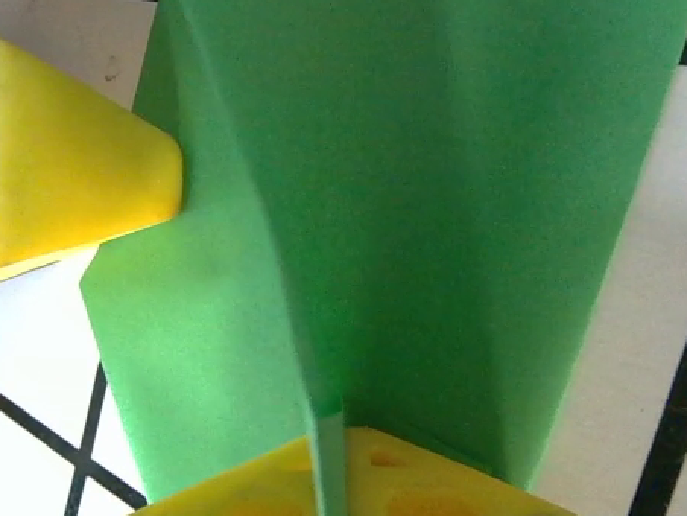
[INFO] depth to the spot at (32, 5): 5.5 in
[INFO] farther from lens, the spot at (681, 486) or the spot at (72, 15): the spot at (72, 15)
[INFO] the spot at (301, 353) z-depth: 4.0 in
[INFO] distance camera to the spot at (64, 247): 3.7 in
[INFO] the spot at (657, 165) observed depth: 3.1 in
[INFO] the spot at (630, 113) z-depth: 3.1 in
